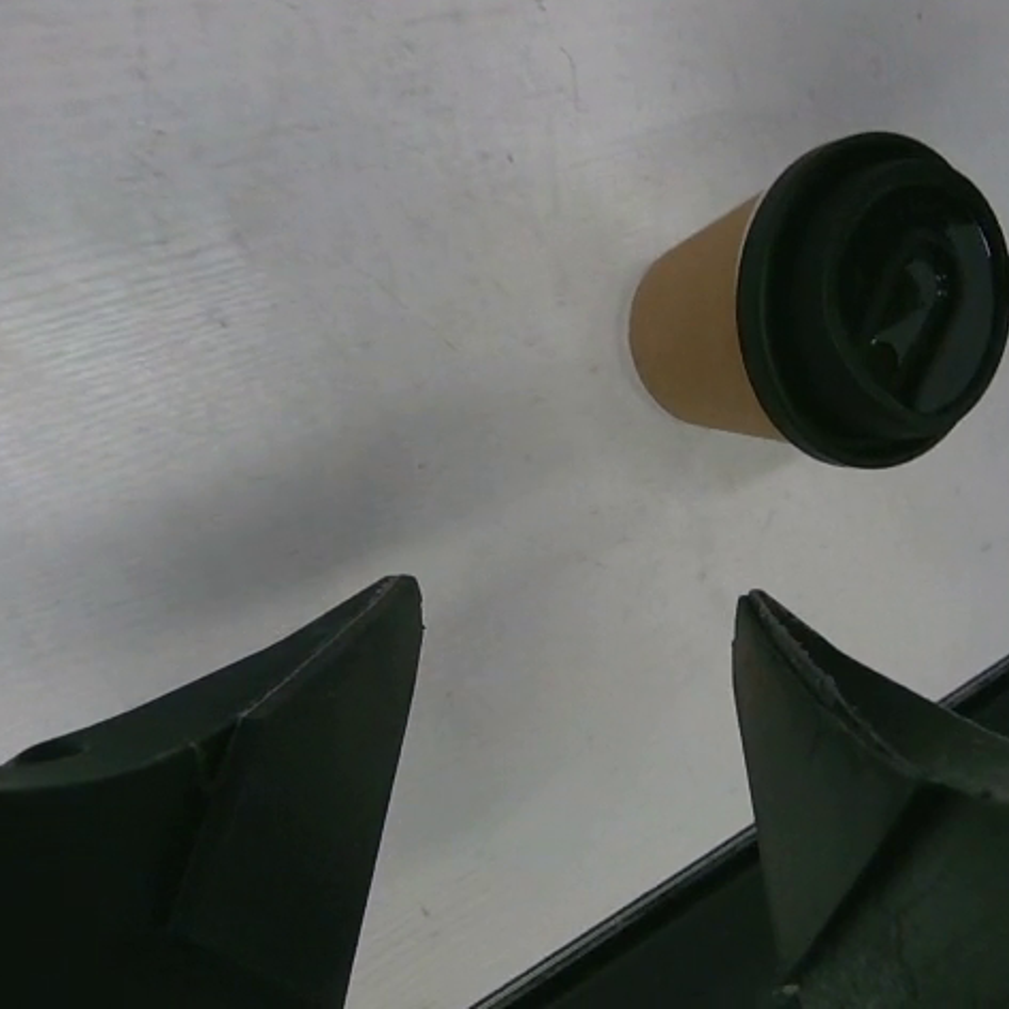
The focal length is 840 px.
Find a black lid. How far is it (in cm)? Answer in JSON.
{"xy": [873, 314], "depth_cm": 21.1}
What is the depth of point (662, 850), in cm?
32.2
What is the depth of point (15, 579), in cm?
22.3
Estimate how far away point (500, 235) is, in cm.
27.7
